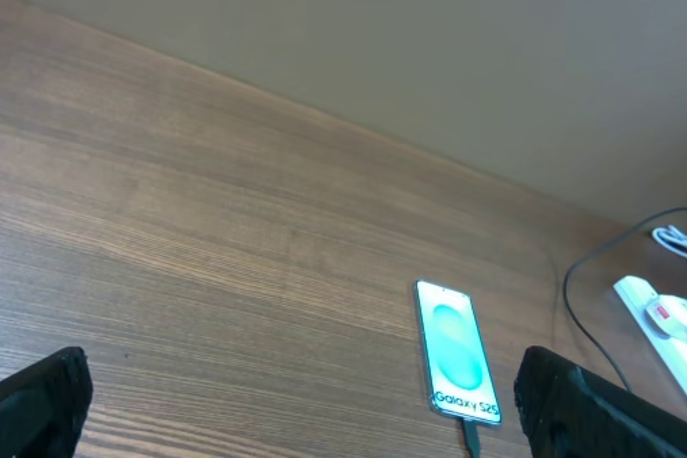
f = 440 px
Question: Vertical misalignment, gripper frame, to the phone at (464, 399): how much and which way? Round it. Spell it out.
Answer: Down by twenty-five centimetres.

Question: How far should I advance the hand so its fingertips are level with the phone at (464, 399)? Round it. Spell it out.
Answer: Twenty-one centimetres.

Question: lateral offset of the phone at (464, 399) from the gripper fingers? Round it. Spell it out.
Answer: Right by fourteen centimetres.

